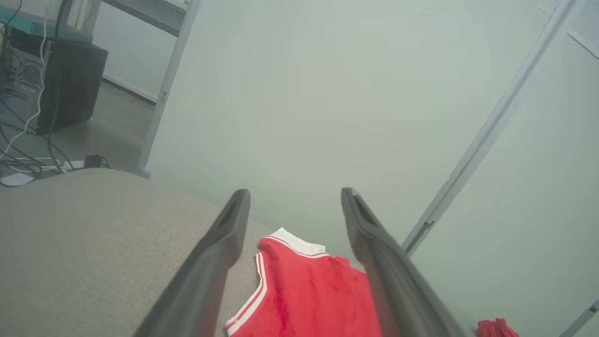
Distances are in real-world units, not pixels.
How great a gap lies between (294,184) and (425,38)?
0.59 m

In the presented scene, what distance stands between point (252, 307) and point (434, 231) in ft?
2.62

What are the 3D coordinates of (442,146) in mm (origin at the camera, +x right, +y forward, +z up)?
(480, 757, 110)

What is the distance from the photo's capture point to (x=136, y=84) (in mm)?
2365

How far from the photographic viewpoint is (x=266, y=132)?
0.74 m

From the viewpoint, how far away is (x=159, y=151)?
751 mm

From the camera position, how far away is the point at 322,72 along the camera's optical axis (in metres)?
0.69

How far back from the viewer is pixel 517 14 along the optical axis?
2.061ft

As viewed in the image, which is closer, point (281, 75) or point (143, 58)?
point (281, 75)

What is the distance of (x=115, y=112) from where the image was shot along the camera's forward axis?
6.020 feet

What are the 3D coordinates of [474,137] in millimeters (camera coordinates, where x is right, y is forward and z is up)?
(585, 749, 138)

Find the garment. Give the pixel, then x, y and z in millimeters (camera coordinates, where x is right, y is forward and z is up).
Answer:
(303, 295), at (9, 357, -180)

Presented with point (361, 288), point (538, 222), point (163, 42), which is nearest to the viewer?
point (361, 288)

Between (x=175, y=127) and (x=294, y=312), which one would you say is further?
(x=175, y=127)

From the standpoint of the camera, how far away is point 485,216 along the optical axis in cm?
83.5

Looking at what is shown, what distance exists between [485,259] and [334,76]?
915mm

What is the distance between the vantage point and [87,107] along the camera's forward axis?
4.411 feet

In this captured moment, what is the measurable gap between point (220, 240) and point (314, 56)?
710 mm
